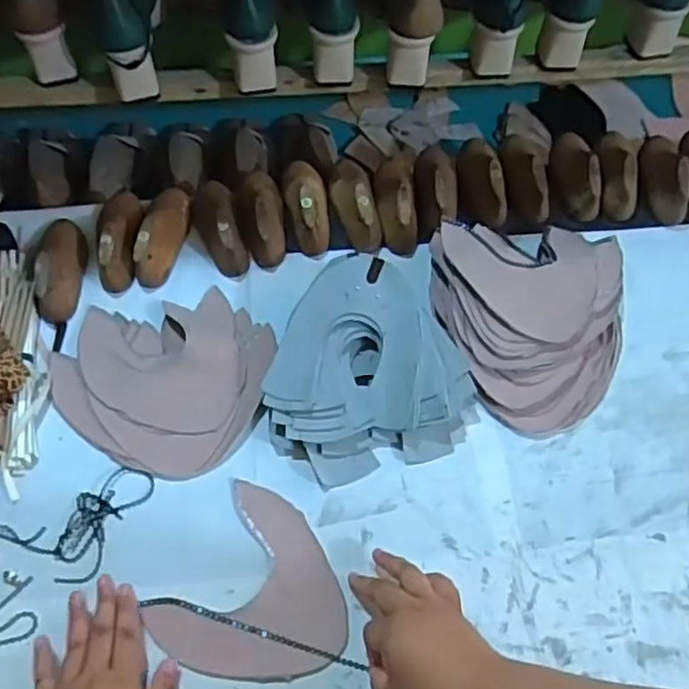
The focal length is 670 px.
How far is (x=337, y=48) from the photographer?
0.746 metres

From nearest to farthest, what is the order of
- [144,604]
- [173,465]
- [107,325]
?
1. [144,604]
2. [173,465]
3. [107,325]

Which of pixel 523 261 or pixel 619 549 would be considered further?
pixel 523 261

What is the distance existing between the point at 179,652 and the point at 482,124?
0.879 meters

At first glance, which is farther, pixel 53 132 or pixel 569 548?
pixel 53 132

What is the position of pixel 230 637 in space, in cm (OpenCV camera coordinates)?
(-10.1, 26.0, 59.7)

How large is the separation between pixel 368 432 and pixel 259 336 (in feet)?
0.543

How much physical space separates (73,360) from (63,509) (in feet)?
0.534

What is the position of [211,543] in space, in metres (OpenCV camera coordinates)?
(-0.126, 0.189, 0.638)

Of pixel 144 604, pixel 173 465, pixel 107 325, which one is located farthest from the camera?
pixel 107 325

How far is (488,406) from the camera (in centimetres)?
69.8

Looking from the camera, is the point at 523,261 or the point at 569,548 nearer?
the point at 569,548

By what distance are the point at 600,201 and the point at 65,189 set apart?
0.701 metres

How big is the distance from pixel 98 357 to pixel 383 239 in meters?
0.352

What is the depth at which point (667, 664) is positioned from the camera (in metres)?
0.589

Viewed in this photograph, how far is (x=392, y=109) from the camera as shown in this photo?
3.610ft

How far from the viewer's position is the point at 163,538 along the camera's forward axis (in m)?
0.640

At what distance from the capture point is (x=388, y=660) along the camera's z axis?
525 mm

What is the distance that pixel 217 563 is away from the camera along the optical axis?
0.631 m

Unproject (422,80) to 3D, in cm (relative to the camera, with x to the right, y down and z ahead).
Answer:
(8.9, -30.5, 77.7)

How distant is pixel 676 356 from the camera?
2.430ft

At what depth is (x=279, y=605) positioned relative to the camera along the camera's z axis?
2.010 ft

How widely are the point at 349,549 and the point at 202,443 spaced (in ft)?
0.592
